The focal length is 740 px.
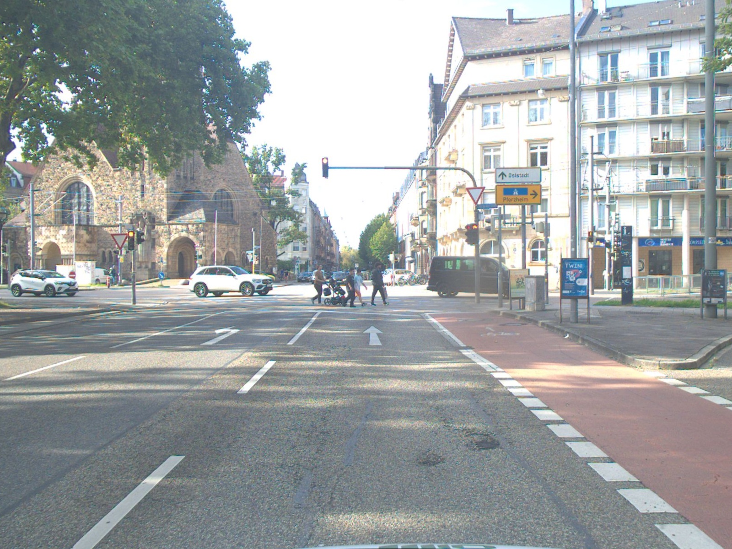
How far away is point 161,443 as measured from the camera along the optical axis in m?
6.49

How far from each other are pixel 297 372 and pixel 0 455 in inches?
193

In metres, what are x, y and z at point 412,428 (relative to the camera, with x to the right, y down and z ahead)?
(0.44, 1.40, 7.03)

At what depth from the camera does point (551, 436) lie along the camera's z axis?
6.69 meters

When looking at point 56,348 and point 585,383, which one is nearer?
point 585,383

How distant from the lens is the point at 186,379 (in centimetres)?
1010

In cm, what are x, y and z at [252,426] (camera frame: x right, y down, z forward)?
(-109, 139, 719)

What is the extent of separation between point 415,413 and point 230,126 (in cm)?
2540

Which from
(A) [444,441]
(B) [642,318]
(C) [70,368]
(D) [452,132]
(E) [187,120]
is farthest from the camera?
(D) [452,132]

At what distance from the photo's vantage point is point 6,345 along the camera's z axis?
1641 cm

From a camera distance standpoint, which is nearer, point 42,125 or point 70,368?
point 70,368

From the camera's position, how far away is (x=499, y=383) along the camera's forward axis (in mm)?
9708

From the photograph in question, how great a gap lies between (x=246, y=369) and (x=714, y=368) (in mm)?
6972

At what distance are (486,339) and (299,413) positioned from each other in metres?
8.50

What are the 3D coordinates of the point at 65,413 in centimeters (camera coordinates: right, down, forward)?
(-313, 139, 786)

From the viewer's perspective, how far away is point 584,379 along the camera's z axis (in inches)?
391

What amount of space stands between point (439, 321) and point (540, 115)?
49400mm

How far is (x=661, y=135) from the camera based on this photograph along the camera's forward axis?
56.2 m

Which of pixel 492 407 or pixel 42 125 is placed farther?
pixel 42 125

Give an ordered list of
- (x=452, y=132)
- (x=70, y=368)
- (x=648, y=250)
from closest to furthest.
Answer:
1. (x=70, y=368)
2. (x=648, y=250)
3. (x=452, y=132)

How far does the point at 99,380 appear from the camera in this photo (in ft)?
33.7

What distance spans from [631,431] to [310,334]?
1065cm

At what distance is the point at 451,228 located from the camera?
65884 mm
